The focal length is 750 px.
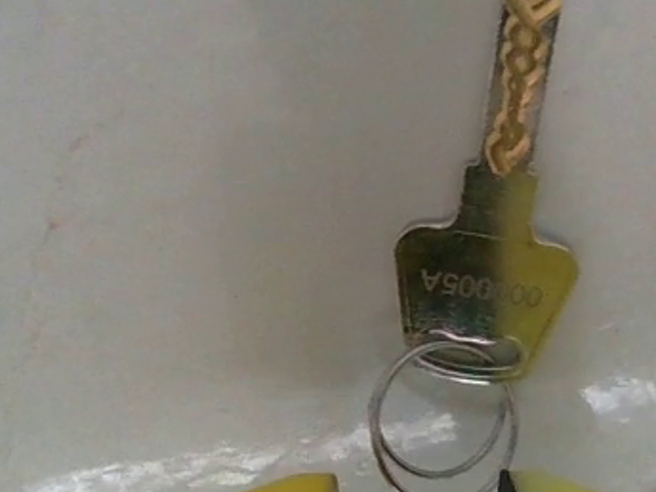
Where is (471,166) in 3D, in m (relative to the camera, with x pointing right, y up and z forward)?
(0.018, 0.010, 0.094)

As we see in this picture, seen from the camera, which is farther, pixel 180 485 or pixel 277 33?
pixel 180 485

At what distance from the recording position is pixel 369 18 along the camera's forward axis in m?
0.089

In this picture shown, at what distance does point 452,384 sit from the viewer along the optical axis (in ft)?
0.347

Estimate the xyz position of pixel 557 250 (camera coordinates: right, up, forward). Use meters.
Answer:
(0.030, -0.001, 0.097)

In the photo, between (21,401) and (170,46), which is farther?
(21,401)

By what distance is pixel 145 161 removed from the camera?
0.099 meters

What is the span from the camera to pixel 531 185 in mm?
94

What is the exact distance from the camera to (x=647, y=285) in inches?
3.85

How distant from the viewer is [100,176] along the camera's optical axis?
10.0cm

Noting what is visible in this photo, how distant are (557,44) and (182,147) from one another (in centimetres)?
4.9

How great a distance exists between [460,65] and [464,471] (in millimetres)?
60

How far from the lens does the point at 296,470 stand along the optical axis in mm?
114

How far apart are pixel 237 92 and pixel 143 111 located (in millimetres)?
12

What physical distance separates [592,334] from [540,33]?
0.042 metres

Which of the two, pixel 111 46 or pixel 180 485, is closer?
pixel 111 46

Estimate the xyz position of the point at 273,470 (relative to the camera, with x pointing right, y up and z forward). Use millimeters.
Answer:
(-8, -34, 114)

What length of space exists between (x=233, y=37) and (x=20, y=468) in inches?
2.86

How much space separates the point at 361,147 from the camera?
0.095 meters

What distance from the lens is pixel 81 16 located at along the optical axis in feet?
0.305

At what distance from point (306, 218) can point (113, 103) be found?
2.8 cm
